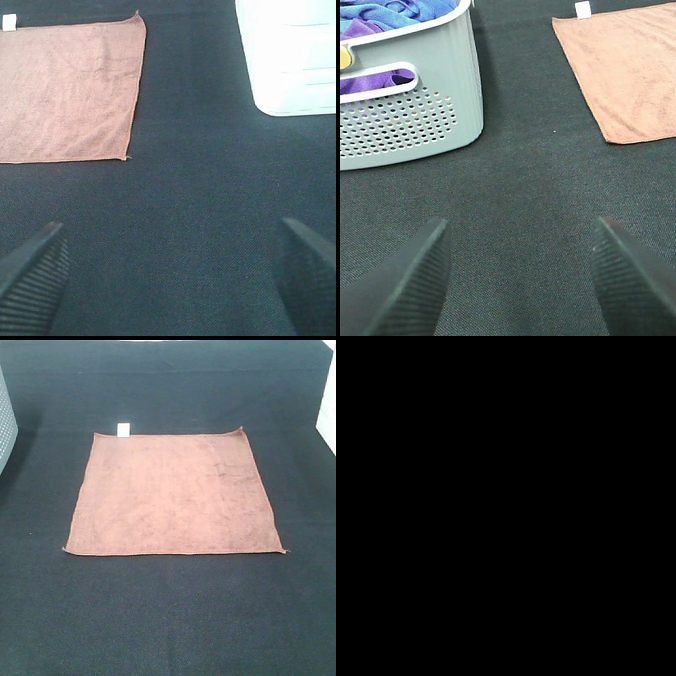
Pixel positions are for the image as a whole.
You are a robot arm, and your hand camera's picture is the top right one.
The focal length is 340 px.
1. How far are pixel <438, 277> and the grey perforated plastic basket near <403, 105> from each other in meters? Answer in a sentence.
Measured point to point, pixel <438, 277> and the grey perforated plastic basket near <403, 105> are 0.313 meters apart.
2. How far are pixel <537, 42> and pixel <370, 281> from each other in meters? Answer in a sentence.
Measured point to point, pixel <537, 42> and pixel <370, 281> are 0.606 meters apart.
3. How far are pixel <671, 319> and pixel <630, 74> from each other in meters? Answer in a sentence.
Measured point to point, pixel <671, 319> and pixel <630, 74> are 0.541 meters apart.
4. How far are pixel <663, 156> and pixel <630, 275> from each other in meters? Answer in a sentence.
Measured point to point, pixel <663, 156> and pixel <630, 275> are 0.396 meters apart.
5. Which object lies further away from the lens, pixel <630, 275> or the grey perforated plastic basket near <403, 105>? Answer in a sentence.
Measured from the camera, the farther of pixel <630, 275> and the grey perforated plastic basket near <403, 105> is the grey perforated plastic basket near <403, 105>.
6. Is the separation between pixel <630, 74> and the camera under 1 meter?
yep
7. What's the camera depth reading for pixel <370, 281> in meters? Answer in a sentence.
Along the camera's viewing axis, pixel <370, 281> is 0.081 meters out.
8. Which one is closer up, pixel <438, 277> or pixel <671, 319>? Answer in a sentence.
Checking pixel <438, 277> against pixel <671, 319>, the one with less depth is pixel <671, 319>.
